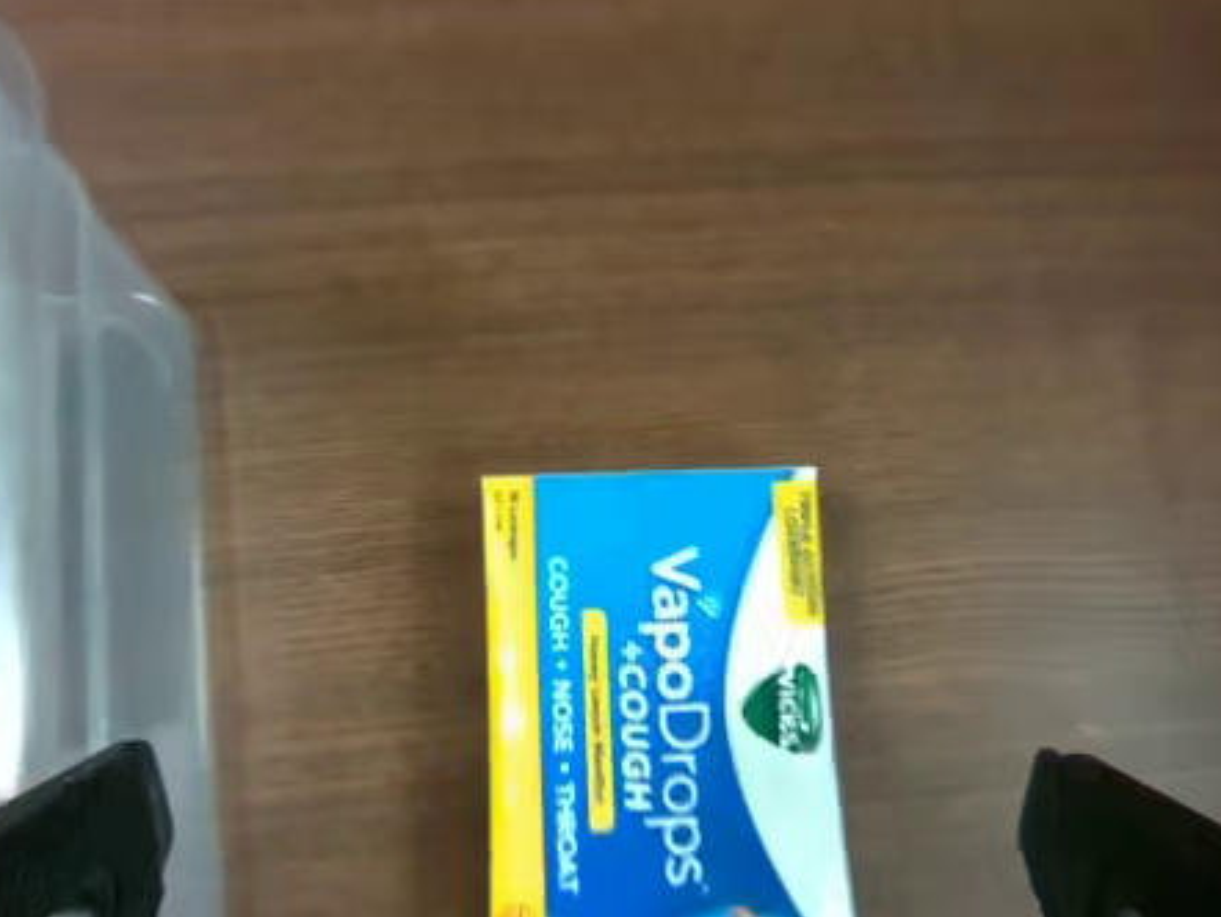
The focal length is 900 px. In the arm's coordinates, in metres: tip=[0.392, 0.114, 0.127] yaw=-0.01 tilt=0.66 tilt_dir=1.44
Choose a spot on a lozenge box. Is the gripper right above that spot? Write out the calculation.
Lozenge box: pixel (667, 805)
Going straight down, the gripper lands at: (576, 728)
Error right in the picture: about 0.020 m
Error up in the picture: about -0.016 m
Picture right, in the arm's axes = (cos(yaw), sin(yaw)) = (cos(-0.01), sin(-0.01)) = (1.000, -0.010)
Picture up, in the arm's axes = (-sin(yaw), cos(yaw)) = (0.010, 1.000)
Move = error right * picture right + error up * picture up = 0.020 * (1.000, -0.010) + (-0.016) * (0.010, 1.000) = (0.020, -0.016) m
Goal = tip + move = (0.392, 0.114) + (0.020, -0.016) = (0.412, 0.098) m
Length of the move = sqrt(0.020^2 + (-0.016)^2) = 0.026 m
Lined up (within 0.02 m)? 0.026 >= 0.02, so no
